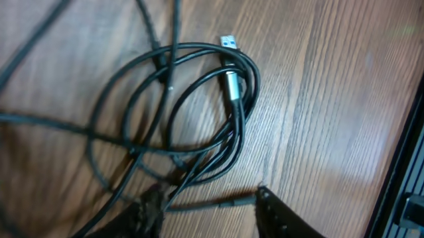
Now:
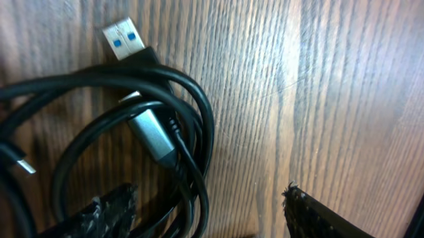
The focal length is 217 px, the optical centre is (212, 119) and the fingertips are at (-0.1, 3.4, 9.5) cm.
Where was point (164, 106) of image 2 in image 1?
[242, 73]
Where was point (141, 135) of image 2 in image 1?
[228, 84]
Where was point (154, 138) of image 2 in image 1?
[232, 88]
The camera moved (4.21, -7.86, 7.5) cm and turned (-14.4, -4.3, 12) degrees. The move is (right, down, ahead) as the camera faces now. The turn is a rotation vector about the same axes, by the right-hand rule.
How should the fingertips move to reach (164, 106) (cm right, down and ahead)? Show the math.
Match in image 1: (242, 73)
Lens distortion: small
Corrected for the turn = (242, 73) rotated by (14.4, 4.3, -12) degrees = (245, 3)
Disparity in y = 3 − 106 = -103 px
Pixels from centre = 3 − 119 = -116 px
Depth = (focal length × move down − pixels from centre × move ahead) / disparity = (217 × (-7.86) − (-116) × 7.5) / (-103) = (-1705.62 − (-870)) / (-103) = -835.62 / (-103) = 8.1 cm
Right of the camera = (x − centre x) × depth / focal length = (164 − 212) × 8.1 / 217 = -1.8 cm
Down from the camera = (y − centre y) × depth / focal length = (106 − 119) × 8.1 / 217 = -0.5 cm
Offset = (right, down, depth) − fingertips = (-1.8, -0.5, 8.1) − (-0.1, 3.4, 9.5) = (-1.7, -3.9, -1.4) cm
If I closed now, would that point be between the fingertips? no
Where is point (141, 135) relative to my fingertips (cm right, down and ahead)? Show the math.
Match in image 1: (228, 84)
Lens distortion: small
Corrected for the turn = (228, 84) rotated by (14.4, 4.3, -12) degrees = (232, 20)
Disparity in y = 20 − 135 = -115 px
Pixels from centre = 20 − 119 = -99 px
Depth = (focal length × move down − pixels from centre × move ahead) / disparity = (217 × (-7.86) − (-99) × 7.5) / (-115) = (-1705.62 − (-742.5)) / (-115) = -963.12 / (-115) = 8.4 cm
Right of the camera = (x − centre x) × depth / focal length = (141 − 212) × 8.4 / 217 = -2.7 cm
Down from the camera = (y − centre y) × depth / focal length = (135 − 119) × 8.4 / 217 = 0.6 cm
Offset = (right, down, depth) − fingertips = (-2.7, 0.6, 8.4) − (-0.1, 3.4, 9.5) = (-2.6, -2.8, -1.1) cm
If I closed now, would that point be between the fingertips? no
